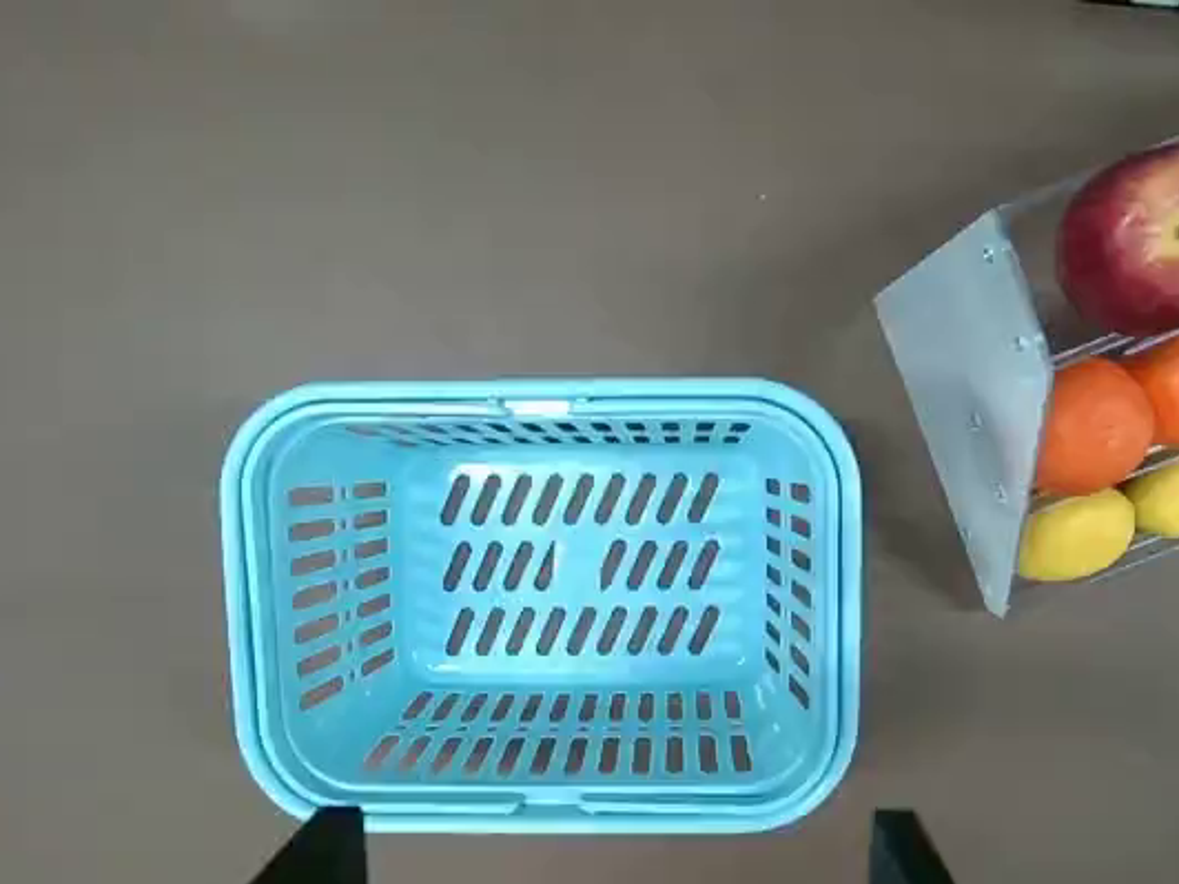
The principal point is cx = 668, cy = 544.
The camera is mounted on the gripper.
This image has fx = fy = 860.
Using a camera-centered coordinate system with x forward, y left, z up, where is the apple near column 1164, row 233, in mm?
(341, -198, 124)
